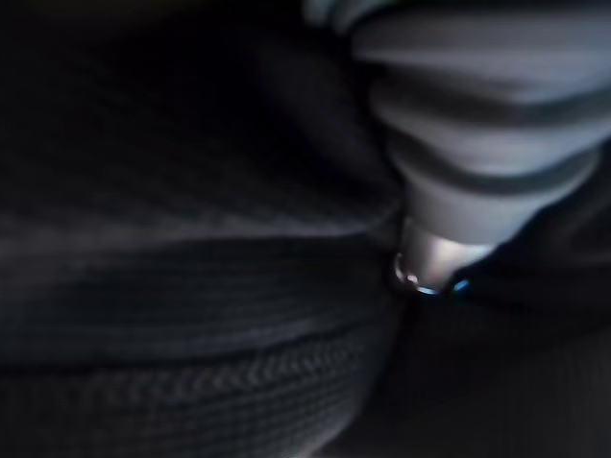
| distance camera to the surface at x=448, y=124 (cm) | 6.2 |
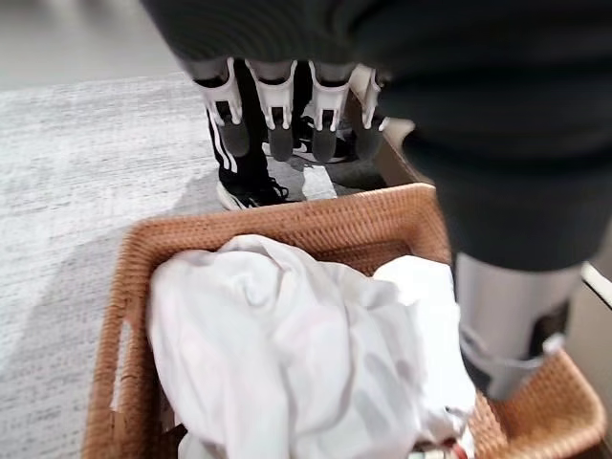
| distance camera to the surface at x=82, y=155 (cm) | 61.4 |
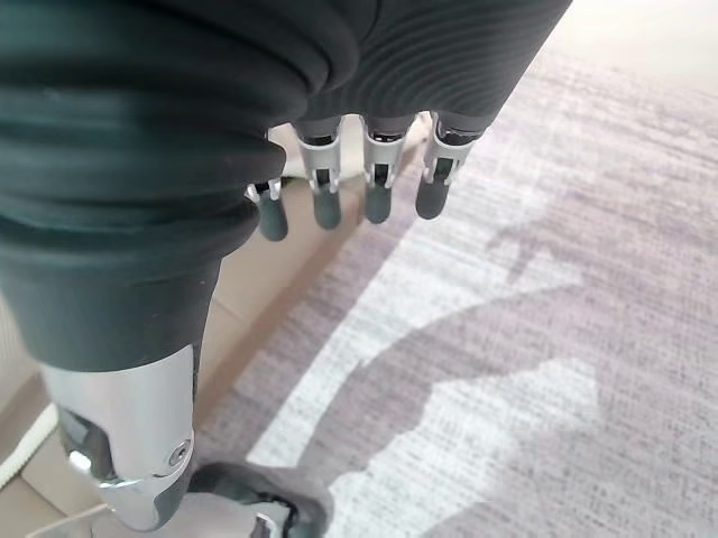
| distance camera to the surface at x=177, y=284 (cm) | 6.1 |
